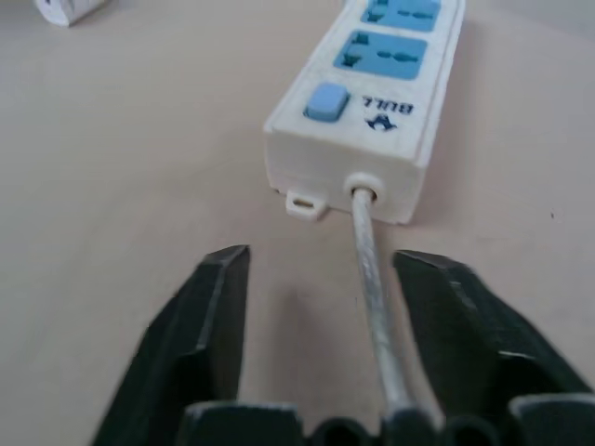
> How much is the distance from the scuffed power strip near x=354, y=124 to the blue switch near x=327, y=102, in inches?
0.5in.
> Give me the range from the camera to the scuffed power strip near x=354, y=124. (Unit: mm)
127mm.
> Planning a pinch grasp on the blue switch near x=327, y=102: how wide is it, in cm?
1.2cm.
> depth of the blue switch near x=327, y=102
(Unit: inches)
5.1in.
